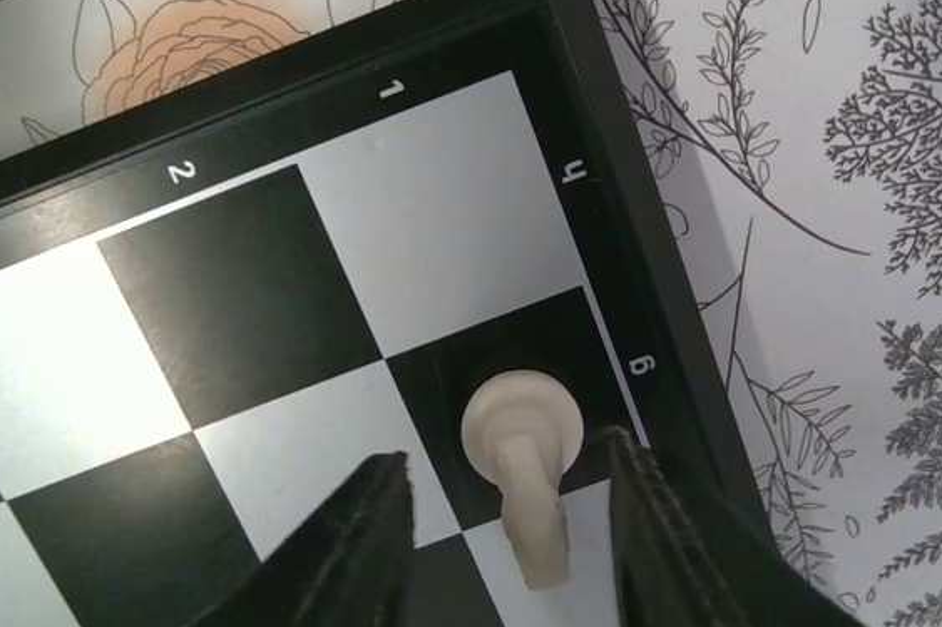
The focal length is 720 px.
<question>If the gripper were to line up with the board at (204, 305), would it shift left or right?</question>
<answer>left</answer>
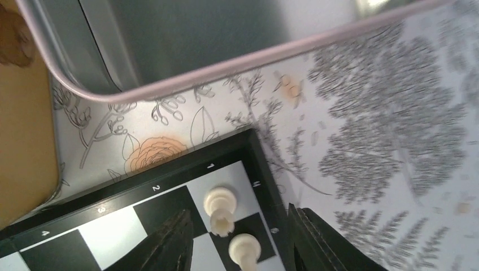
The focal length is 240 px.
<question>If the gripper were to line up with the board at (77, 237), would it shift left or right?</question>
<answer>left</answer>
